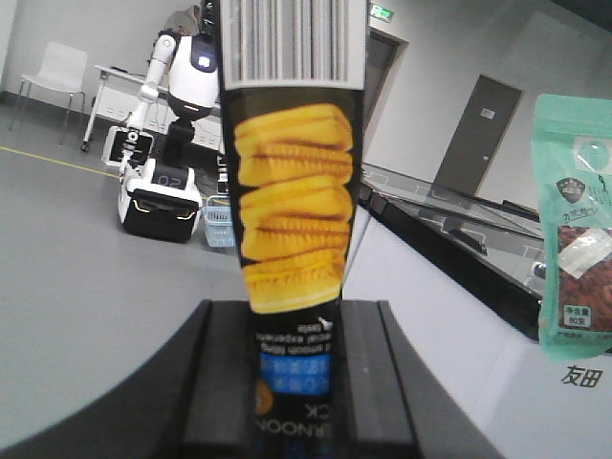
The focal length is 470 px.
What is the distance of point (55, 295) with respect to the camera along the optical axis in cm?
191.3

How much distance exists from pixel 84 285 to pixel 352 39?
219.4 centimetres

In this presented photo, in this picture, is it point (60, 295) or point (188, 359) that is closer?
point (188, 359)

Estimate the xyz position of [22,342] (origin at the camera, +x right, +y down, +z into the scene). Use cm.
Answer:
(-90.9, 44.7, 159.6)

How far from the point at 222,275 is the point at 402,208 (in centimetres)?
131.6

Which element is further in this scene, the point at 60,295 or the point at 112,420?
the point at 60,295

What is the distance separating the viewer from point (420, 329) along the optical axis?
1.368 m

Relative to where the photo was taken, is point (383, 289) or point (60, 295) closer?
point (383, 289)

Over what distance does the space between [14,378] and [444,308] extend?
1280 millimetres

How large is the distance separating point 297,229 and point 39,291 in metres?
2.104

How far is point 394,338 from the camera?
0.306 feet

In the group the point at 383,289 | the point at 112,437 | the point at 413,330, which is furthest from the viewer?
the point at 383,289

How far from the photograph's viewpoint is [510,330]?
1.103 meters

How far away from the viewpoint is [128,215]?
266.1 centimetres

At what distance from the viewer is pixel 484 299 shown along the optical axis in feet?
3.842

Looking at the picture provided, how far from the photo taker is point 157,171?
2747 mm

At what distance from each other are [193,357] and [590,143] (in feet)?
1.098

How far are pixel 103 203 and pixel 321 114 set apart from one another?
3.194m

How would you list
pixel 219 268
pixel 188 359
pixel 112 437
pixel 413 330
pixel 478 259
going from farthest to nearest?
1. pixel 219 268
2. pixel 413 330
3. pixel 478 259
4. pixel 188 359
5. pixel 112 437

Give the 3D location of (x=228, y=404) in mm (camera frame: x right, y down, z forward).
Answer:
(-11, 31, 77)

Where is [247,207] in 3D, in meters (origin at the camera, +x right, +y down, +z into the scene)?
(-0.009, 0.000, 0.084)

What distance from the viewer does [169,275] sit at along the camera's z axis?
7.807 feet

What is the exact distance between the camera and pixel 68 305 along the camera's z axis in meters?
1.869
